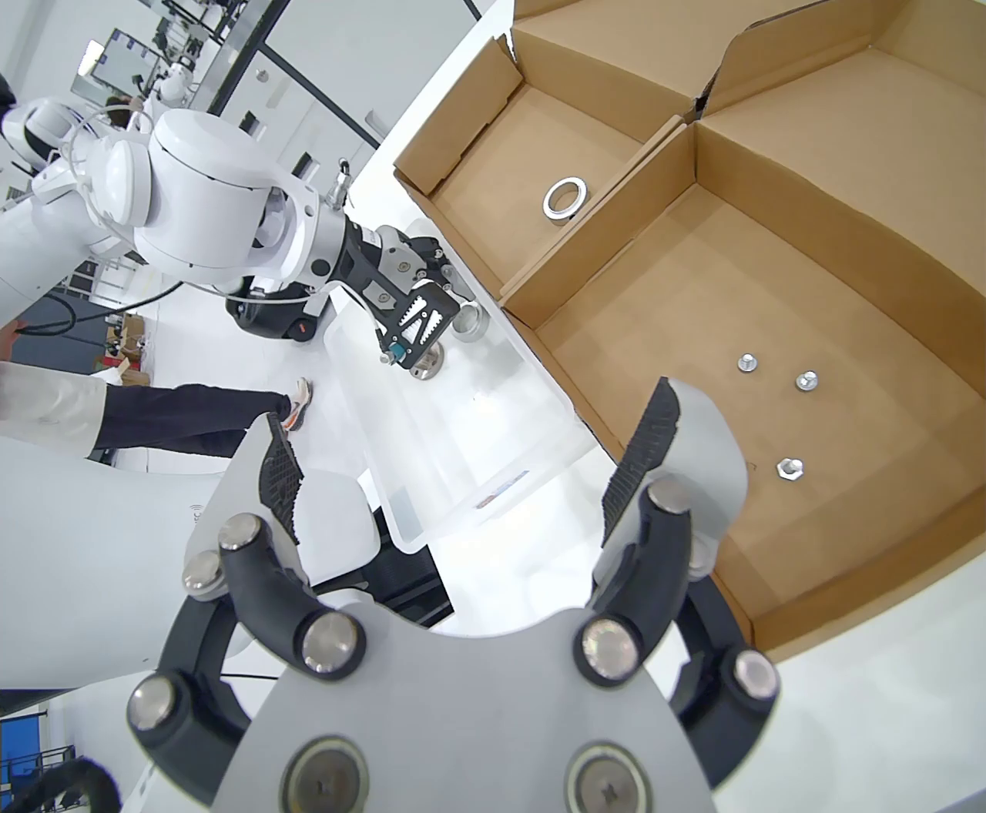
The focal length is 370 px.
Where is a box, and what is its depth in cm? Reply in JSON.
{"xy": [580, 102], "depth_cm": 41.8}
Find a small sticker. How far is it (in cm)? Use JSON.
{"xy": [501, 490], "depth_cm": 31.3}
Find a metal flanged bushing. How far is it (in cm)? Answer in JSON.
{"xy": [570, 185], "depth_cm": 39.9}
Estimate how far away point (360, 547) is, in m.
0.50
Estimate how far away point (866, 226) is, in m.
0.20
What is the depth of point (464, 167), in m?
0.52
